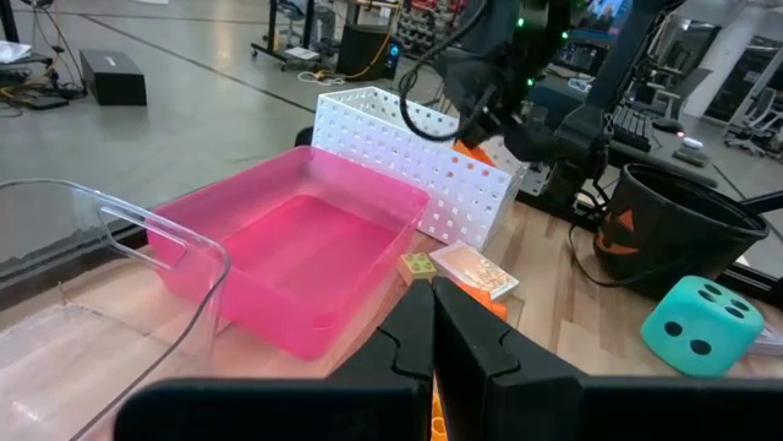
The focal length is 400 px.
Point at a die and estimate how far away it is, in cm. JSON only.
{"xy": [702, 326], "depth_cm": 39.9}
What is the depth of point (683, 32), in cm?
405.1
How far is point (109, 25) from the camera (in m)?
4.414
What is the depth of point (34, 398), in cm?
25.3
